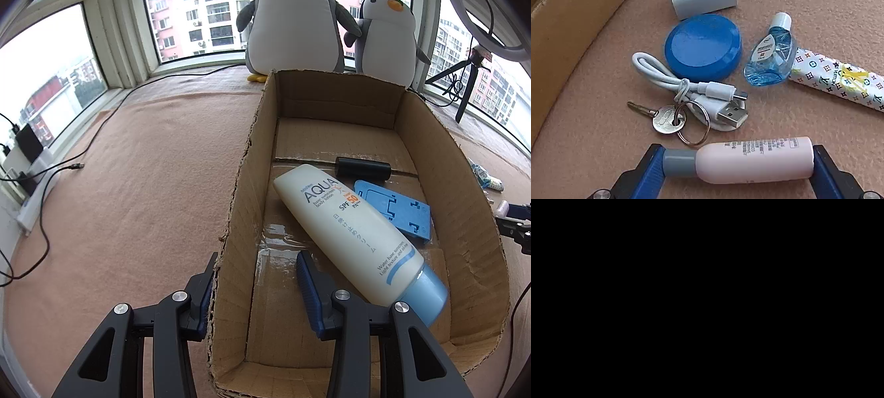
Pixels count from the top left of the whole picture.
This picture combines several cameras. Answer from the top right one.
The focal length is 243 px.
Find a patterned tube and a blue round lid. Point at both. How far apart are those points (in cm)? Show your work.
Patterned tube: at (851, 85), depth ≈ 13.0 cm
Blue round lid: at (703, 47), depth ≈ 14.6 cm
Offset in the image plane ≈ 8.9 cm
Depth offset = 14.6 − 13.0 = 1.6 cm
Straight-line distance = √(offset in the image plane² + depth offset²) = √(8.9² + 1.6²) = 9.0 cm
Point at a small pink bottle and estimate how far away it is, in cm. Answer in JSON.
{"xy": [755, 159], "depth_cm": 10.4}
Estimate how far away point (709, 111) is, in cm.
12.7
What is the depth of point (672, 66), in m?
0.145
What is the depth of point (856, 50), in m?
0.153
